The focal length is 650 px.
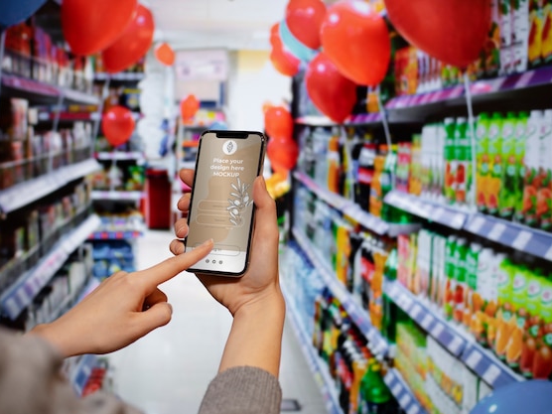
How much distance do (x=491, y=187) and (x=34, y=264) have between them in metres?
2.39

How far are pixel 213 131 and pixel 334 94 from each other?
2503mm

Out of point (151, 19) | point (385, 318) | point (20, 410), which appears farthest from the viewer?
point (151, 19)

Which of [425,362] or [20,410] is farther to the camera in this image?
[425,362]

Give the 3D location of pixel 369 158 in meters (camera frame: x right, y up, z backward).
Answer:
(0.49, 0.25, -3.40)

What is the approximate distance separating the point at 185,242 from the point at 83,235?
3.66 m

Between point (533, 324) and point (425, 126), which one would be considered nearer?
point (533, 324)

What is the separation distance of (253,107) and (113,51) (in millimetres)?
8588

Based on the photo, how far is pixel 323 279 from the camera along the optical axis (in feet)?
14.3

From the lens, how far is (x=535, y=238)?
168 cm

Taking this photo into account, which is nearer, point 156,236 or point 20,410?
point 20,410

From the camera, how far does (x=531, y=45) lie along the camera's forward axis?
6.00 ft

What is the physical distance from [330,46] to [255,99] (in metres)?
10.5

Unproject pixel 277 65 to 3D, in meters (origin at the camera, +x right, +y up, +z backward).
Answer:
(0.01, 1.20, -5.48)

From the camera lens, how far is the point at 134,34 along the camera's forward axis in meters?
4.70

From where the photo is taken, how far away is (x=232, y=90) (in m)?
13.4

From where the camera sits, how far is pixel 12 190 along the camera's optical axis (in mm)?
2822

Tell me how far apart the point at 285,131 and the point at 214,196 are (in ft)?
16.7

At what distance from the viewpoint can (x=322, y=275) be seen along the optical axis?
4246 mm

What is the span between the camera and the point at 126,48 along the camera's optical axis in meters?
4.78

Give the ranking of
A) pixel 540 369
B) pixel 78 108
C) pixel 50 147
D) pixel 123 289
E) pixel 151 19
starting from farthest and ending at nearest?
pixel 78 108 → pixel 151 19 → pixel 50 147 → pixel 540 369 → pixel 123 289

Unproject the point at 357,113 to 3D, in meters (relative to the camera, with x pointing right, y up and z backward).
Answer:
(0.47, 0.54, -3.73)

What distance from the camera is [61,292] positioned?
13.5 ft
